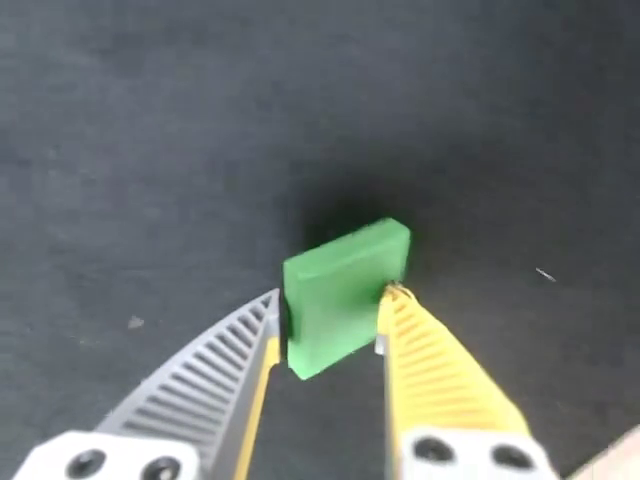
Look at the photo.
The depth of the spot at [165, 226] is 0.121 m.
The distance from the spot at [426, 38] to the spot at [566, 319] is 0.097 m.
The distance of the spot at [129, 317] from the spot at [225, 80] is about 0.077 m.
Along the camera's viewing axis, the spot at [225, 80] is 0.103 m out.
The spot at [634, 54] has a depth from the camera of 0.102 m.
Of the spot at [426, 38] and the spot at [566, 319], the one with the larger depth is the spot at [566, 319].
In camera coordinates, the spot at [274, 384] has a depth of 0.153 m.
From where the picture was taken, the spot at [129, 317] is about 0.137 m away.
